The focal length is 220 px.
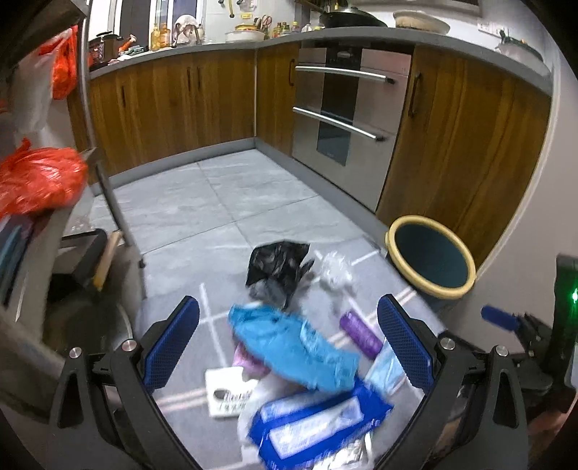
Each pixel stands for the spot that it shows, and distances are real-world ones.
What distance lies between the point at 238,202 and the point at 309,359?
86.7 cm

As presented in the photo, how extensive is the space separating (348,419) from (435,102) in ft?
2.361

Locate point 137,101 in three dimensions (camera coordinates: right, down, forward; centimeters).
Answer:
(-85.1, -77.3, 87.0)

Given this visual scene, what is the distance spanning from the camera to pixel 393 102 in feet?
1.787

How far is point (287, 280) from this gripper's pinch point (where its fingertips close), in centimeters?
19.4

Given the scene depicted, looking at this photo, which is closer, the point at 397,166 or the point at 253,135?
the point at 397,166

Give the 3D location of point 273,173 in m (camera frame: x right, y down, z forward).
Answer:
(-0.077, -0.363, 1.239)

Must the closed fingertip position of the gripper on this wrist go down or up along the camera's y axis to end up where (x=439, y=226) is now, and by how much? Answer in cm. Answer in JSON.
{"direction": "up", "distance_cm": 6.3}

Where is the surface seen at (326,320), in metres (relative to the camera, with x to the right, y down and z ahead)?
(0.068, 0.142, 0.357)

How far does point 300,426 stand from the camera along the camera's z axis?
18.0 centimetres

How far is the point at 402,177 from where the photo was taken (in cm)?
63.3

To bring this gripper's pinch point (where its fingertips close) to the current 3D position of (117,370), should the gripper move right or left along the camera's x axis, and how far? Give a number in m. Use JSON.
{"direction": "left", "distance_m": 0.055}

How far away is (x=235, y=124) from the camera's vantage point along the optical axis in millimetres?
1328

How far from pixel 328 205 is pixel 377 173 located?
337 millimetres

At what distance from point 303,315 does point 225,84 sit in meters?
1.372

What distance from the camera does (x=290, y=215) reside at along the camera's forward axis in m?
0.955

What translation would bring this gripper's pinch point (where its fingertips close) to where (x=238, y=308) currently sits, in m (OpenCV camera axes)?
(-0.063, 0.060, 0.148)

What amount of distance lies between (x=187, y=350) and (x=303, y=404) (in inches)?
7.81

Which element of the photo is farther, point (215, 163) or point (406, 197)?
point (215, 163)

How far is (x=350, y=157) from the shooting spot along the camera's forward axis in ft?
2.648

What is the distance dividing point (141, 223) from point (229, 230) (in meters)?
0.448

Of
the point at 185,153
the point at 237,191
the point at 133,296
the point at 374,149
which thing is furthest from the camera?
the point at 185,153

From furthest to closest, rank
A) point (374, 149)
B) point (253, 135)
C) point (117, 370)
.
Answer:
1. point (253, 135)
2. point (374, 149)
3. point (117, 370)

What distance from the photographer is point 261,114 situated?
1.286 m

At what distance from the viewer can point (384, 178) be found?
27.71 inches

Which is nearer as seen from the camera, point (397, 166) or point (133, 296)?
point (133, 296)

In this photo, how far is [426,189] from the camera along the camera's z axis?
0.571 m
